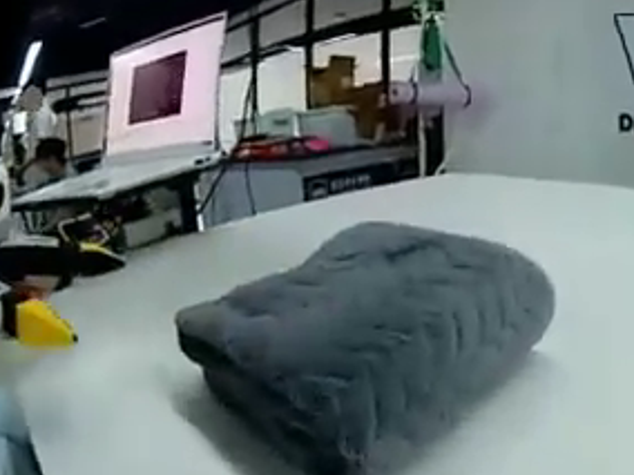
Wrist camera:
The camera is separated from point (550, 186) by 3.4 feet.
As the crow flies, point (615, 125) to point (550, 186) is 5.7 feet.
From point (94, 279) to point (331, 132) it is 8.1 feet.
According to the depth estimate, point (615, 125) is 7.5 feet from the camera.
